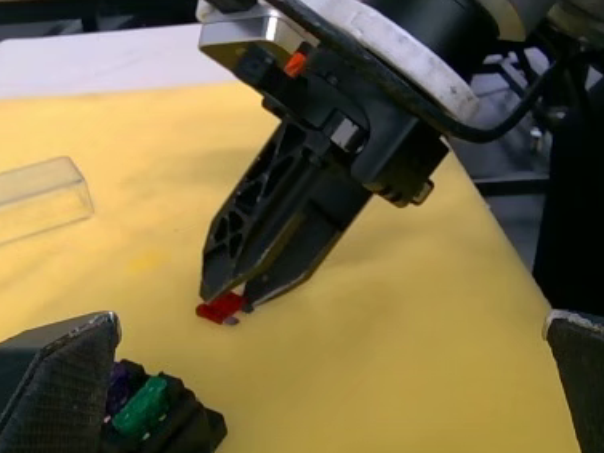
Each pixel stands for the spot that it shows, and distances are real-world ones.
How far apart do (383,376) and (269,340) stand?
4.2cm

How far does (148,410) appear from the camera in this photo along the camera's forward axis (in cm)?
14.8

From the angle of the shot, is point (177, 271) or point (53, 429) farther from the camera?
point (177, 271)

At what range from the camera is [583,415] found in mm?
90

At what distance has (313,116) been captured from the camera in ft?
0.627

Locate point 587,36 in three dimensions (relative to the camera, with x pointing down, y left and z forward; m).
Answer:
(-0.067, -0.100, 0.232)

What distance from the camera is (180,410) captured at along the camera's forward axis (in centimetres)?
15.6

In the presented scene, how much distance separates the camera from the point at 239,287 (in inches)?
8.45

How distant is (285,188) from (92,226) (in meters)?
0.132

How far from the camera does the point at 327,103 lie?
0.624 ft

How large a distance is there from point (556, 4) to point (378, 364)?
0.129 m

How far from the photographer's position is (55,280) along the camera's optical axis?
0.258 meters

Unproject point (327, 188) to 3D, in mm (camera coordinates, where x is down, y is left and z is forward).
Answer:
(-12, -8, 201)

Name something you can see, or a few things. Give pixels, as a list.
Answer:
- clear cover [21, 204]

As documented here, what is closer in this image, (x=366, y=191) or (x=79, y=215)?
(x=366, y=191)

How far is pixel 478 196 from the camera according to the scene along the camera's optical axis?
291 mm

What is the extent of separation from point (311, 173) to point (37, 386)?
0.454ft

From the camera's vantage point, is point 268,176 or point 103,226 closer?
point 268,176
